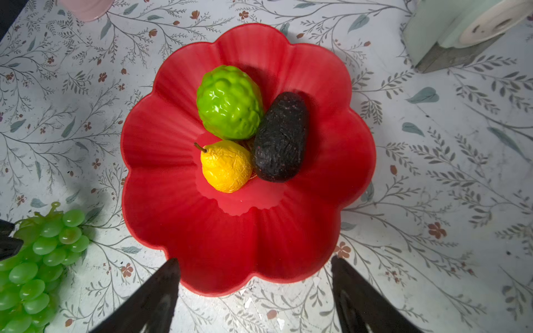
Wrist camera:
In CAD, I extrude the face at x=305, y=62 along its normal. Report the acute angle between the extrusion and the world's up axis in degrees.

50

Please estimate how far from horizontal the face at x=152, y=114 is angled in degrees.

47

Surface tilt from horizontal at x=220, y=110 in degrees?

38

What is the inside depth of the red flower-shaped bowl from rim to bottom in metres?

0.048

